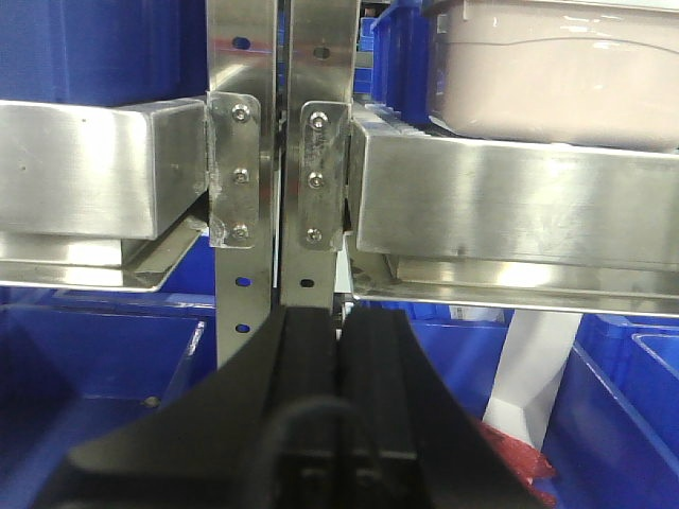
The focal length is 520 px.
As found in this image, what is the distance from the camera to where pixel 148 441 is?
0.06 m

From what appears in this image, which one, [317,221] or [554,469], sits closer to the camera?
[317,221]

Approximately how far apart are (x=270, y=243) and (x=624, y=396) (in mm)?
680

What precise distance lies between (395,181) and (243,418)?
0.23 meters

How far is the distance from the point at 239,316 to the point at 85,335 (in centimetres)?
49.1

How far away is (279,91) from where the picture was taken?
15.12 inches

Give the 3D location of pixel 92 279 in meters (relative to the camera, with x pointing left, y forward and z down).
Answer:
(0.137, 0.308, 0.029)

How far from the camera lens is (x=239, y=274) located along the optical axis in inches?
18.10

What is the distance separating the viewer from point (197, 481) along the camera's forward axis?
0.06m

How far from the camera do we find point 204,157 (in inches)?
15.07

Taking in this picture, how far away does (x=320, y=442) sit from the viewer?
7.0cm

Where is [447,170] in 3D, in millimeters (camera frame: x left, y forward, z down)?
(-66, 286, -33)

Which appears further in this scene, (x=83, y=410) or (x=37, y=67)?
(x=83, y=410)

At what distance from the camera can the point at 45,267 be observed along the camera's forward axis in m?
0.31

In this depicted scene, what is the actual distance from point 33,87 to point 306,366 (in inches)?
10.27

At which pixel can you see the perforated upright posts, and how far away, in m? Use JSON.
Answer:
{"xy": [303, 85], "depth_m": 0.382}

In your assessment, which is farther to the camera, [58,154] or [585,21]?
[585,21]

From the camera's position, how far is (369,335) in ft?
0.32
